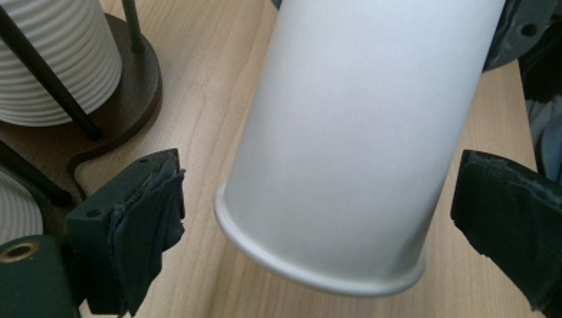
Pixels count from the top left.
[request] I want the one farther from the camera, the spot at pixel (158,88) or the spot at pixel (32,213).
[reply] the spot at pixel (158,88)
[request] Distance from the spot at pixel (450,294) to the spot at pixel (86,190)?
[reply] 8.5 in
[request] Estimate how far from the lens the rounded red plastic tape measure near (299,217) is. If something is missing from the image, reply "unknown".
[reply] unknown
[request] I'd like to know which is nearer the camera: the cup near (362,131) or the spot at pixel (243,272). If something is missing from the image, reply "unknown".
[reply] the cup near (362,131)
